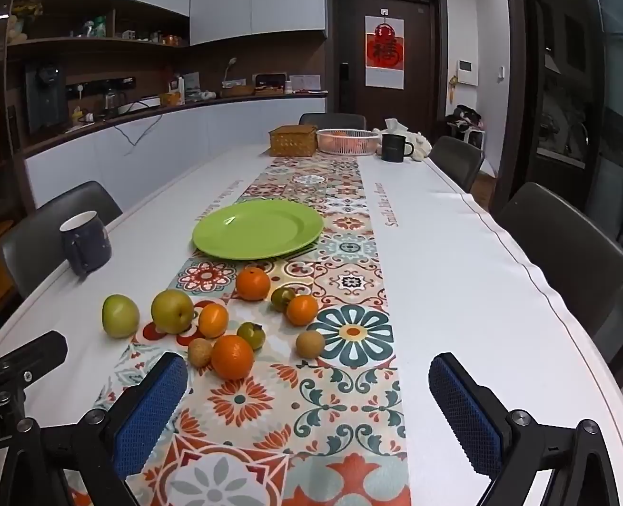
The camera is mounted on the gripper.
Comparing the spot at pixel (191, 251) and the spot at pixel (237, 391), the smaller distance from the camera belongs to the spot at pixel (237, 391).
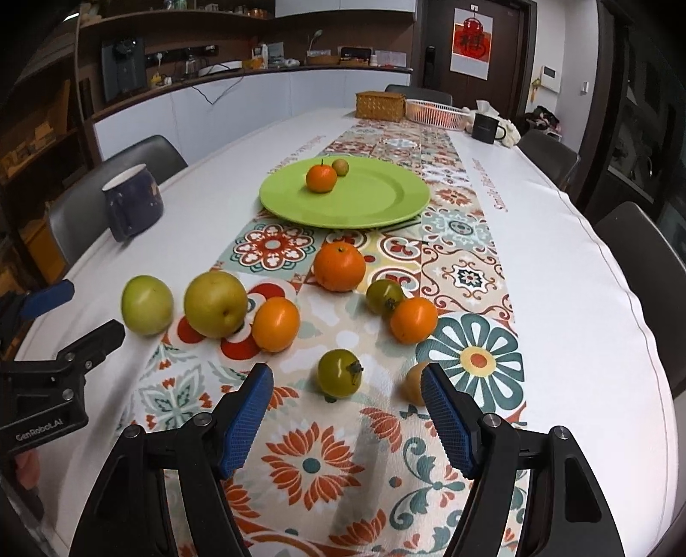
Comparing the spot at pixel (167, 242) and the spot at pixel (500, 327), the smaller distance from the camera belongs to the spot at pixel (500, 327).
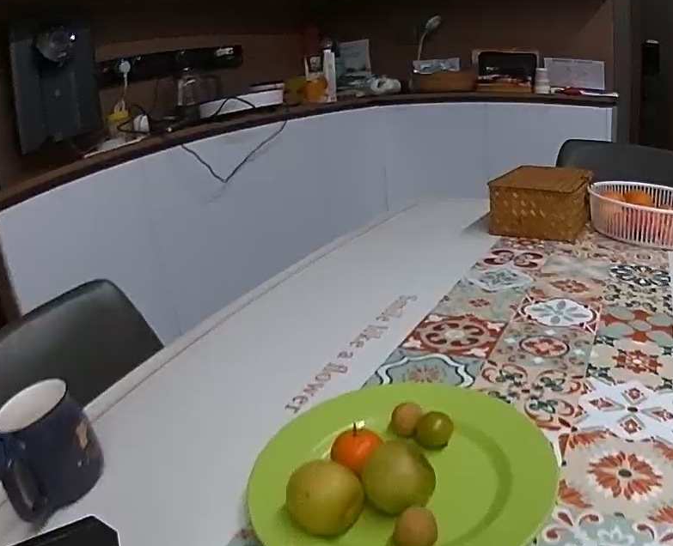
Comparing the spot at pixel (520, 15) and the spot at pixel (45, 398), the smaller distance from the camera belongs to the spot at pixel (45, 398).
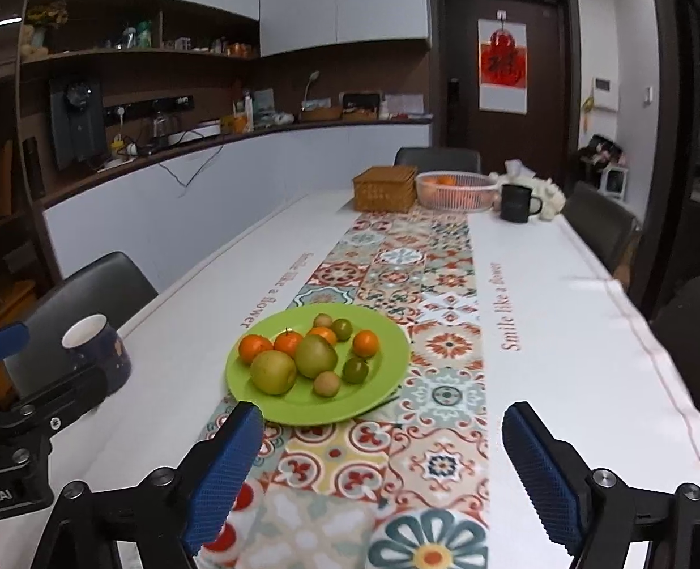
Comparing the spot at pixel (334, 545) and the spot at pixel (483, 439), the smaller distance from the camera belongs to the spot at pixel (334, 545).
